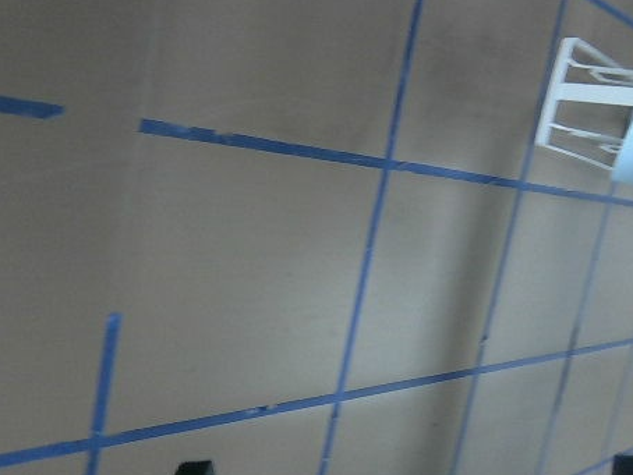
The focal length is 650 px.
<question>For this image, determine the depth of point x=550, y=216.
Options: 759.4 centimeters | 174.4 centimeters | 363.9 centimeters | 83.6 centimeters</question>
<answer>83.6 centimeters</answer>
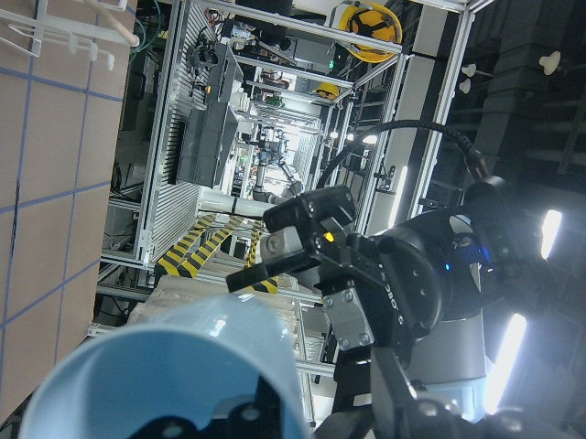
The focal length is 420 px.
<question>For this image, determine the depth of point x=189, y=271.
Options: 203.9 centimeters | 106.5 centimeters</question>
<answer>203.9 centimeters</answer>
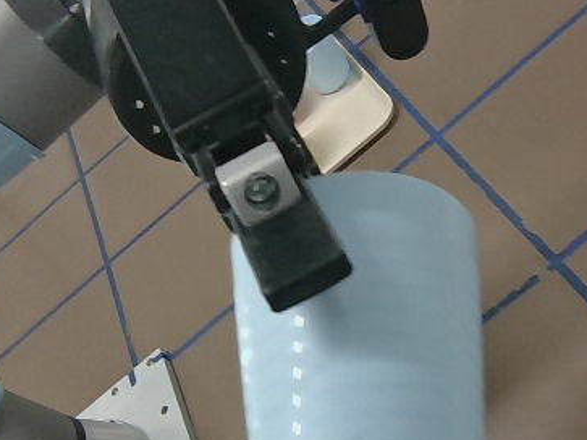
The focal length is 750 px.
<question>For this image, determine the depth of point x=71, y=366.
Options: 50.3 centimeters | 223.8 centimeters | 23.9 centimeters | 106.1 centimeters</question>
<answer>106.1 centimeters</answer>
